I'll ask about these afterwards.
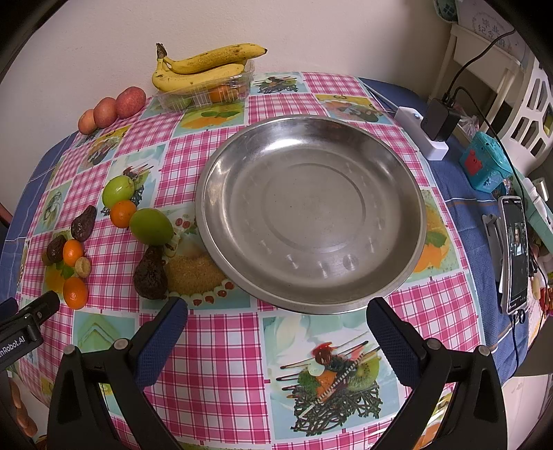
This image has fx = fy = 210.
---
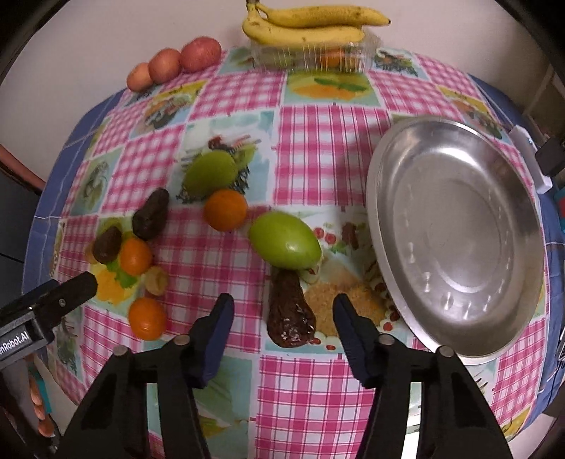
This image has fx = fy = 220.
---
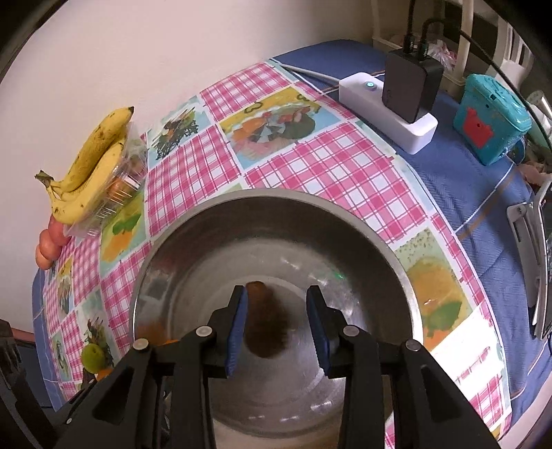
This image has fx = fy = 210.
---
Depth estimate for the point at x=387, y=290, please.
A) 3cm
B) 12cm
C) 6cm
B)
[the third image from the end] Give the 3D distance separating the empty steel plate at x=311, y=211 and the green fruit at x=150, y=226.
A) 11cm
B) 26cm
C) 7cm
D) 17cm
D)
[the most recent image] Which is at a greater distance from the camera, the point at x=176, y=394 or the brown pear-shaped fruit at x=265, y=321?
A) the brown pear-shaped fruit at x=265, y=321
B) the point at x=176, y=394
A)
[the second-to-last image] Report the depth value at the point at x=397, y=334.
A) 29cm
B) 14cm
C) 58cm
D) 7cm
B)
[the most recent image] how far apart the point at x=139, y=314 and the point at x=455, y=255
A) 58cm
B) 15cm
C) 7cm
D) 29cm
D)
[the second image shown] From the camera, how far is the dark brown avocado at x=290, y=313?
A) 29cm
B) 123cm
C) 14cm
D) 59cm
C)
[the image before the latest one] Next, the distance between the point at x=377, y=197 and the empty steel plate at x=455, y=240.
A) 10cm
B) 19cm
A)
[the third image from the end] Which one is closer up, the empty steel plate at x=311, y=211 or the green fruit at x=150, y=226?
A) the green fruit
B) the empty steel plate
A)
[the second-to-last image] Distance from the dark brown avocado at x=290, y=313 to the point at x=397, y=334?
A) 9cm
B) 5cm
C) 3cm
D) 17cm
A)
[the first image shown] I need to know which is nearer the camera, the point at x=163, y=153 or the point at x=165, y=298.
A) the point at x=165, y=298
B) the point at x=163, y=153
A)
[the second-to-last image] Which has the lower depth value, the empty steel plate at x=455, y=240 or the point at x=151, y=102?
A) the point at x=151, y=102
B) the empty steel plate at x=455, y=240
B)
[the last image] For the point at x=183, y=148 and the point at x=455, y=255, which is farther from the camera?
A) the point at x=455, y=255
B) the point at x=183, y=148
B)
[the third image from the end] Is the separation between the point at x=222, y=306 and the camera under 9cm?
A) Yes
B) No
B)
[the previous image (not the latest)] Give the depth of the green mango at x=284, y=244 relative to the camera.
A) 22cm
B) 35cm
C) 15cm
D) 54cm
C)
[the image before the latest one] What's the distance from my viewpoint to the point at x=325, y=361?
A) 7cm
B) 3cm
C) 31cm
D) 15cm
D)
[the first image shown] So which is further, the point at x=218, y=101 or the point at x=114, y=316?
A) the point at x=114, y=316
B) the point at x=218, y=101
B)
